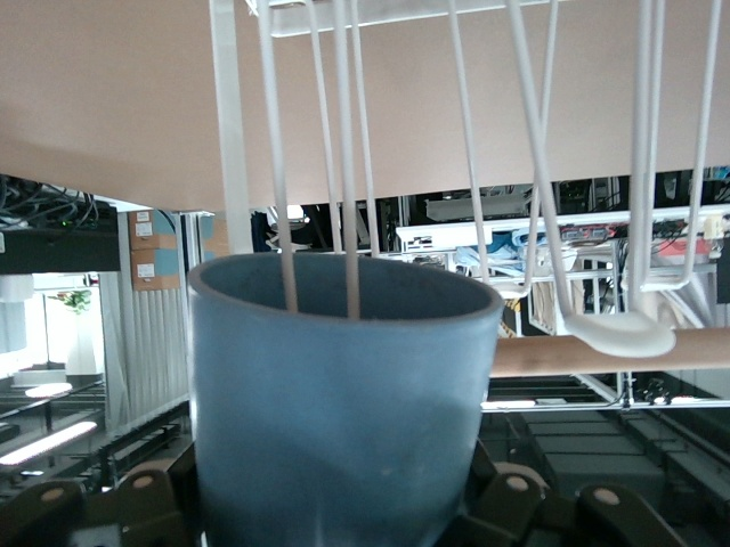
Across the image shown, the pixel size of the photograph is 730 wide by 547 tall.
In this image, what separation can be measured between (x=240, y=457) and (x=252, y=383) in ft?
0.058

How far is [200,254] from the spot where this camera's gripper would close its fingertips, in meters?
0.795

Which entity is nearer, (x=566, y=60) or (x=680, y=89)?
(x=566, y=60)

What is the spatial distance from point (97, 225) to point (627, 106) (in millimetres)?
797

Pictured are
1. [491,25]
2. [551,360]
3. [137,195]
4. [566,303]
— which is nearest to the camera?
[566,303]

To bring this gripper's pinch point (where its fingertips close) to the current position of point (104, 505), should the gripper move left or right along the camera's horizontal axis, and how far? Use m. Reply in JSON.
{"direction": "left", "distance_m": 0.053}

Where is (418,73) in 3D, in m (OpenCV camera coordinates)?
(0.035, -0.146, 0.312)

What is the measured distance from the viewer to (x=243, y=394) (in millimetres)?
84

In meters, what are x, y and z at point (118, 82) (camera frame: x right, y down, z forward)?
(-0.169, -0.132, 0.295)

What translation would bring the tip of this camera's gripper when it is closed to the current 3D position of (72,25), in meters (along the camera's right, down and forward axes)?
(-0.143, -0.194, 0.063)

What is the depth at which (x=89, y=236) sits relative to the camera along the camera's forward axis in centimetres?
74.9

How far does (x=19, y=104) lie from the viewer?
320mm

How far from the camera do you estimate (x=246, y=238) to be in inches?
6.70

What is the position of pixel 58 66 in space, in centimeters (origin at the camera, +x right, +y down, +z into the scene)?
(-19.0, -13.0, 26.9)

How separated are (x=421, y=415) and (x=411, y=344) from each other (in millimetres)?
16

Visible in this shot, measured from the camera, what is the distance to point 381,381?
0.264ft

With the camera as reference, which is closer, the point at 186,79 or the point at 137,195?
the point at 186,79

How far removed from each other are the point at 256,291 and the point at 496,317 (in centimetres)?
6.8

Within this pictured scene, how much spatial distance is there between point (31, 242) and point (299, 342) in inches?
31.33

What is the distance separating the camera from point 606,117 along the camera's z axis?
0.439 metres

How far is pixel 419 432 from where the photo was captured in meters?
0.088

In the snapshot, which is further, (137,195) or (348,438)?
(137,195)

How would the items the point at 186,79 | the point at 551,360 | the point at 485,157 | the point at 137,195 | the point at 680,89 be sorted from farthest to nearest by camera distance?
1. the point at 137,195
2. the point at 485,157
3. the point at 680,89
4. the point at 186,79
5. the point at 551,360

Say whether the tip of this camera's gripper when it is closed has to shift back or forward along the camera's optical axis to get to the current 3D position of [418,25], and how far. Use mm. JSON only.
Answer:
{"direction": "forward", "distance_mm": 87}

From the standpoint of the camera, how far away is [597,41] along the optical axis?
11.05 inches

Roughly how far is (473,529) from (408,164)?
21.53 inches

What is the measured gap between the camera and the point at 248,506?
0.090 m
